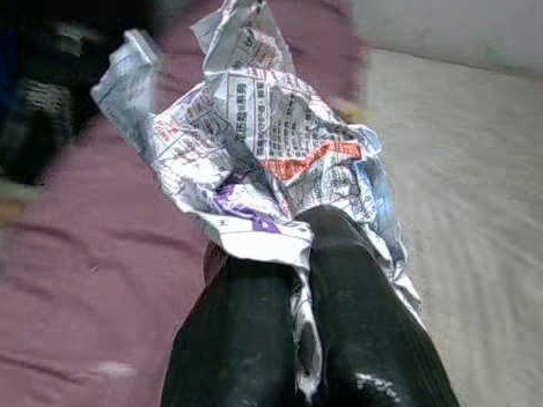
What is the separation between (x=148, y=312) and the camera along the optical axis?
0.432 m

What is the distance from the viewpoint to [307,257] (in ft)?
0.231

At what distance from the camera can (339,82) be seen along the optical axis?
0.969 m

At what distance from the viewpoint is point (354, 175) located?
0.115 m

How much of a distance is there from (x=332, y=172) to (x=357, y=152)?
1.2cm

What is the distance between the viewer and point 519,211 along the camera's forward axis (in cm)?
77.0

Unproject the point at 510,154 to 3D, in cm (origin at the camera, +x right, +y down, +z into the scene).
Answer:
(45.2, -9.3, 91.5)

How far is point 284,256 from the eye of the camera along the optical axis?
0.068m

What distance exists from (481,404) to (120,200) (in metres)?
0.455

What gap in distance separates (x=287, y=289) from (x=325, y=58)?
1037 millimetres

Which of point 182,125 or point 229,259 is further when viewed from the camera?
point 182,125

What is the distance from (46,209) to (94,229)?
0.220ft

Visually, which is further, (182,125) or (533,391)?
(533,391)

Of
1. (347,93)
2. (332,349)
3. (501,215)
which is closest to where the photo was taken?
(332,349)

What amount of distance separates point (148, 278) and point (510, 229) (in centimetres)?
54.4

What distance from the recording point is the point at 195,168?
0.092 metres

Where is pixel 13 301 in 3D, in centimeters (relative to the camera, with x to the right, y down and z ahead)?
(-23.8, 9.0, 42.0)

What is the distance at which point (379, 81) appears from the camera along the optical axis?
109.1cm

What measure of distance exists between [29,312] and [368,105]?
0.761 m

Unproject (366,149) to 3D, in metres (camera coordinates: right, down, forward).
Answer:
(0.024, -0.014, 0.122)

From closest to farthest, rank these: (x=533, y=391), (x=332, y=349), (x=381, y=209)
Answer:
(x=332, y=349) < (x=381, y=209) < (x=533, y=391)

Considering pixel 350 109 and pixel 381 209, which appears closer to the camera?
pixel 381 209

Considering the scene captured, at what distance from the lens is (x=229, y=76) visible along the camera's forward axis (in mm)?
100
